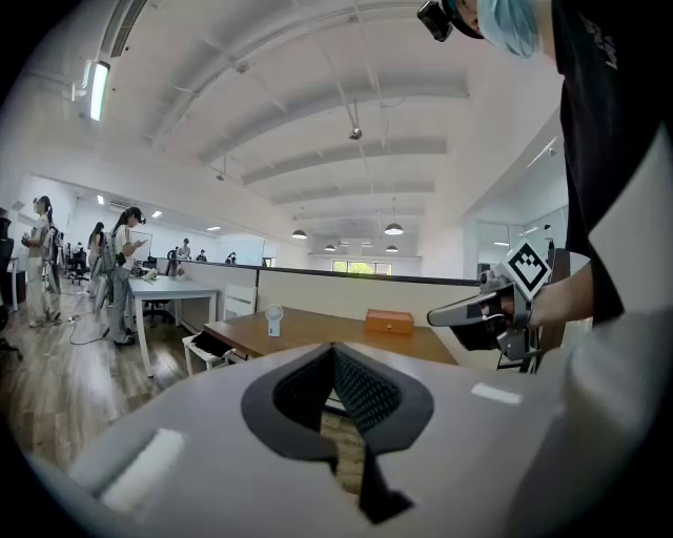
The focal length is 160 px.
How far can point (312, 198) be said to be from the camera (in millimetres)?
4651

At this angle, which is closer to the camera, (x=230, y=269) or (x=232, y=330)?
(x=232, y=330)

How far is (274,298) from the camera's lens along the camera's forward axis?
1155 millimetres

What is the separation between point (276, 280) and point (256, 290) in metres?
0.18

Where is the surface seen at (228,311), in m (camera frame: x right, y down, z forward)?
(-0.889, 0.377, 1.176)

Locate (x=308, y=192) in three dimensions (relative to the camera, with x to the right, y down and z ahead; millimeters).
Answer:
(-784, -2333, 4656)

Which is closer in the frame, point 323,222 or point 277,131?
point 277,131

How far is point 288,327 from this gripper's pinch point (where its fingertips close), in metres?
0.69

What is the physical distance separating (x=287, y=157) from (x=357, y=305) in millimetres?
3861

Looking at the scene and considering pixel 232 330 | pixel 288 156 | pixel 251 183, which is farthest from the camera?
pixel 251 183

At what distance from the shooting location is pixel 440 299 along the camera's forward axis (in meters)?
0.80

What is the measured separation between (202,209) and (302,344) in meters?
4.30

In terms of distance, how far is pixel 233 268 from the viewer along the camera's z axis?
133.0 centimetres

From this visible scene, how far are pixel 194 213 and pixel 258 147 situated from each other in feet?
6.96

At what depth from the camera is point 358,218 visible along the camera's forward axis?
550.1 centimetres

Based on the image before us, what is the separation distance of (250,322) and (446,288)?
3.523 feet

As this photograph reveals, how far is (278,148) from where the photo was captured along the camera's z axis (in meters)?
2.93

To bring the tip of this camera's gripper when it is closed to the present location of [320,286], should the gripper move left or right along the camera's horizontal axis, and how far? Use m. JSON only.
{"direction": "left", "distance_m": 0.098}

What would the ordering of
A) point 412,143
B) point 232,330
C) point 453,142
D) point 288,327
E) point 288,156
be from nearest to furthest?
point 232,330 < point 288,327 < point 453,142 < point 412,143 < point 288,156

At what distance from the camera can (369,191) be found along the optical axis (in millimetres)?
4323

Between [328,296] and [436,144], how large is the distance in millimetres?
3891

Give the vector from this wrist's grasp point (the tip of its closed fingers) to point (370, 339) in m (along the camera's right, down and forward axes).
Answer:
(0.151, 0.261, 0.529)

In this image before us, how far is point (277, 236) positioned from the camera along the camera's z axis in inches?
213.36

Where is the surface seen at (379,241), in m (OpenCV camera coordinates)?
(1.781, -1.028, 6.048)

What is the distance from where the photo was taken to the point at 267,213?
4912mm

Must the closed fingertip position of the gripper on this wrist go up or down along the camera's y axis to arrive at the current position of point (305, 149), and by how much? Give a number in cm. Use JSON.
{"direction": "up", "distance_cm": 269.9}

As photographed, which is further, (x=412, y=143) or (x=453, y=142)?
(x=412, y=143)
